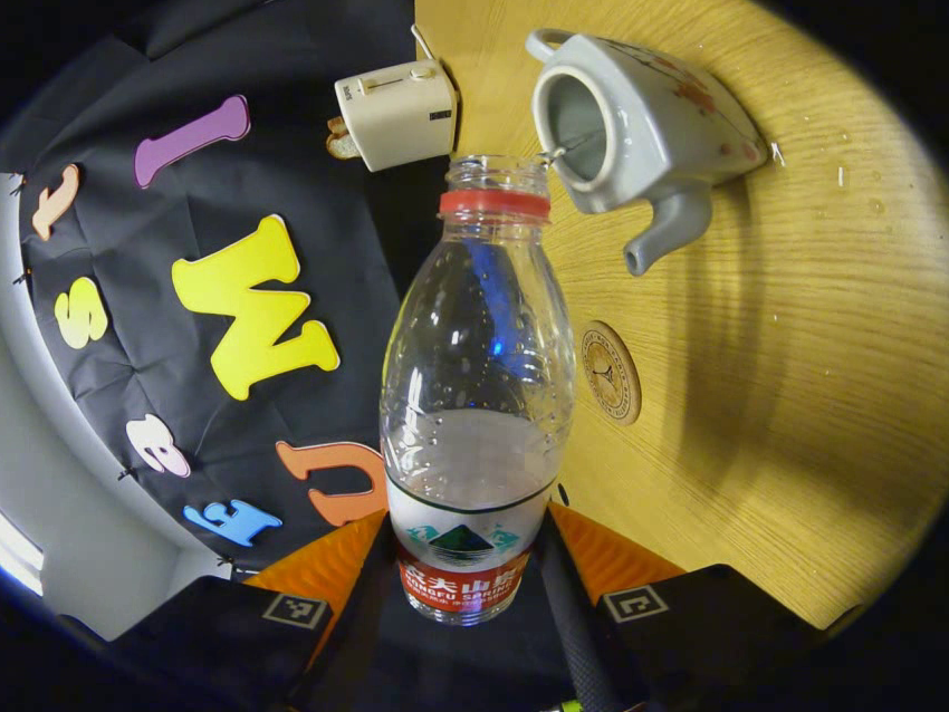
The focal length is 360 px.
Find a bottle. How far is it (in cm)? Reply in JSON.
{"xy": [478, 367], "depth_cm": 8.8}
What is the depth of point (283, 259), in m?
0.56
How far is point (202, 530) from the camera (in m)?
0.82
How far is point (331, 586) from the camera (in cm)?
7.8
